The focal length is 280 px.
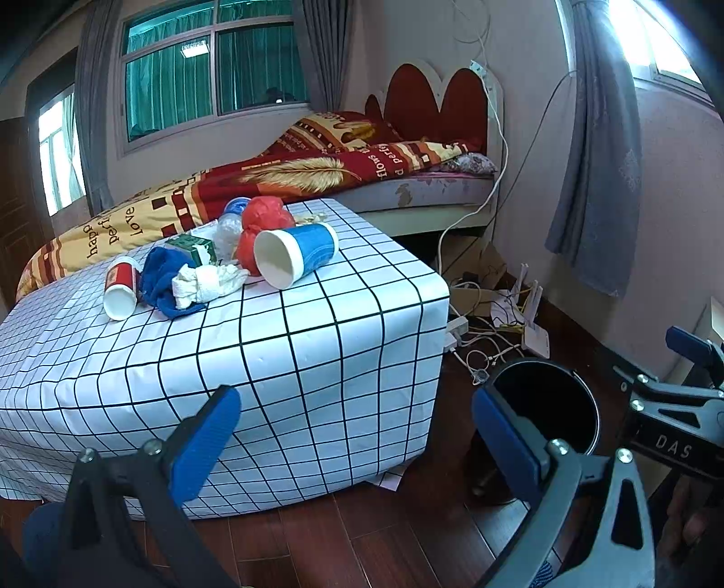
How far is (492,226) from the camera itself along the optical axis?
106.0 cm

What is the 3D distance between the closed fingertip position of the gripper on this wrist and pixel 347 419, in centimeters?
23.1

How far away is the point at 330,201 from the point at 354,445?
0.572m

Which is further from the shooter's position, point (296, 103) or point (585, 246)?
point (296, 103)

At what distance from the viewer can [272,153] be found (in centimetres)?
161.8

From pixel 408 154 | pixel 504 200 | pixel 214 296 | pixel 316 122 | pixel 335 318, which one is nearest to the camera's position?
pixel 335 318

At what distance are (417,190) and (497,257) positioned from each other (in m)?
0.389

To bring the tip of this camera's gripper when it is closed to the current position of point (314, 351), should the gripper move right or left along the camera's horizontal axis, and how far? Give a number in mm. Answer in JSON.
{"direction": "left", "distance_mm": 37}

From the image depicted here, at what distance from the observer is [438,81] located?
970 millimetres

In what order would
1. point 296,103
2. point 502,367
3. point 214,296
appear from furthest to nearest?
point 296,103 > point 502,367 > point 214,296

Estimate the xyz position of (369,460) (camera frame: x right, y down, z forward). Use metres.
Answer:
(0.024, 0.239, 0.386)

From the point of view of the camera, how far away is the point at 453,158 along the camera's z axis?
33.07 inches

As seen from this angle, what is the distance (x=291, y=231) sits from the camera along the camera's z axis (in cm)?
29.1

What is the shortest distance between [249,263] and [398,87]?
1666 mm

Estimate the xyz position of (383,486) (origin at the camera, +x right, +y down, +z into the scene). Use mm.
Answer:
(62, 374, 492)

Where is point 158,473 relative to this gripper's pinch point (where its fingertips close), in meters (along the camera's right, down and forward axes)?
(-0.058, 0.015, -0.075)

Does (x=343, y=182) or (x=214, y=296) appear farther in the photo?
(x=343, y=182)

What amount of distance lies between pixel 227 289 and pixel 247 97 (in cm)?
223.4

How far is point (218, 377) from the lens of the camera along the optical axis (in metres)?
0.229

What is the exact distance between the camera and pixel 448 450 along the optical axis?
1.805ft

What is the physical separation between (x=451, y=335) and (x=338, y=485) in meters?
0.552

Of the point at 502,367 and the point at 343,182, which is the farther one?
the point at 343,182

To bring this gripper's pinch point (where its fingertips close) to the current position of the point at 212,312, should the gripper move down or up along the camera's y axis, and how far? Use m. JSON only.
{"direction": "up", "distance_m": 0.030}

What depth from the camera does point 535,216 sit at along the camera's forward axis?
84.2 centimetres

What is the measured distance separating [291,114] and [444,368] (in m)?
2.111

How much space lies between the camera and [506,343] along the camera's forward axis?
0.812 meters

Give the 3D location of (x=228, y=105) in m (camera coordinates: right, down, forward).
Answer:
(-0.995, -1.601, 1.585)
